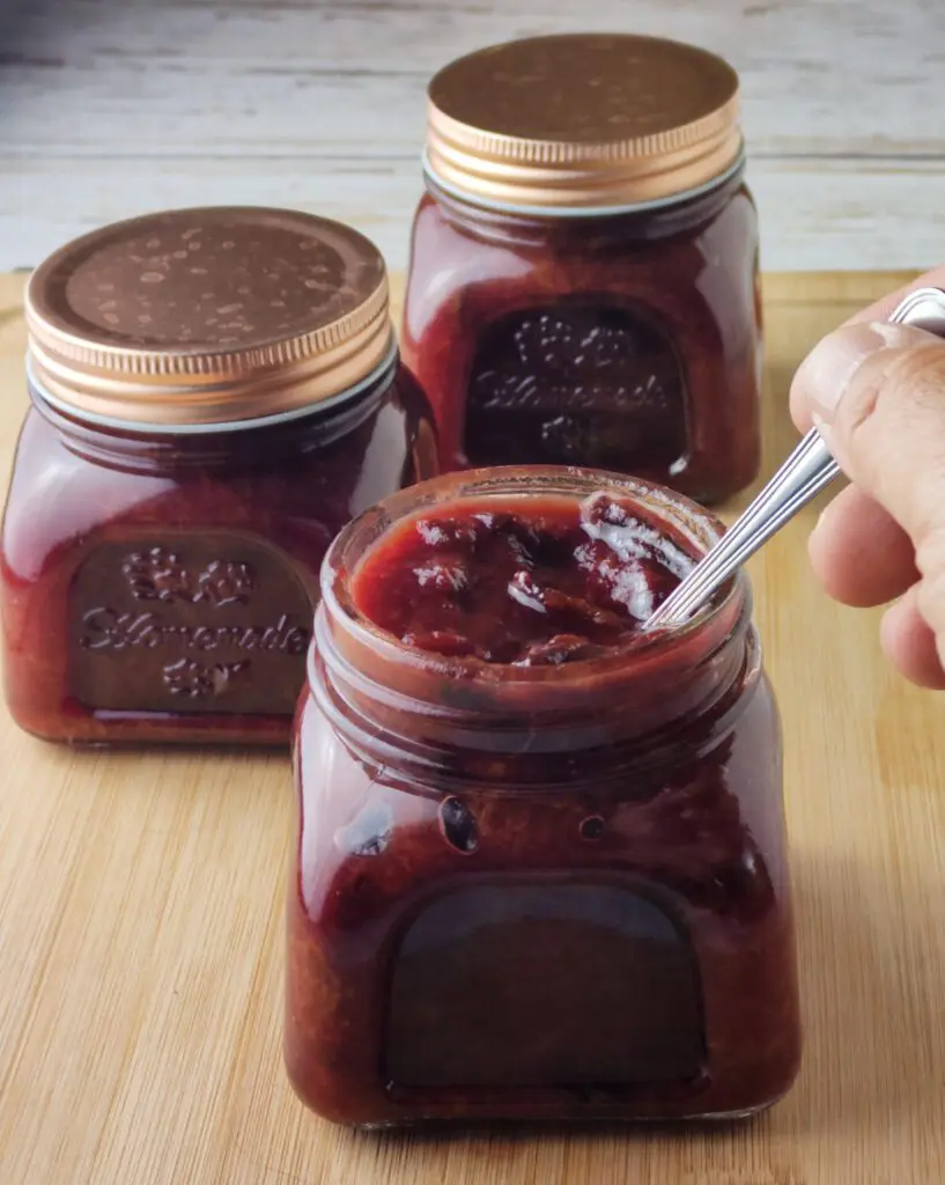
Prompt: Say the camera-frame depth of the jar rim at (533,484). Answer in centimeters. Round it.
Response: 47 centimeters

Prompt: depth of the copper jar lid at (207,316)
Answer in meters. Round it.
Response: 0.52 meters

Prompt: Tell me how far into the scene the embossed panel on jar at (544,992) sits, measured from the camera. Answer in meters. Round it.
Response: 0.44 meters

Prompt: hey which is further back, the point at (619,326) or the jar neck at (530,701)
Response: the point at (619,326)

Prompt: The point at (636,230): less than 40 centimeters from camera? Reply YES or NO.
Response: NO

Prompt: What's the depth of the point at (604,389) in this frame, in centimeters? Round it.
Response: 59 centimeters

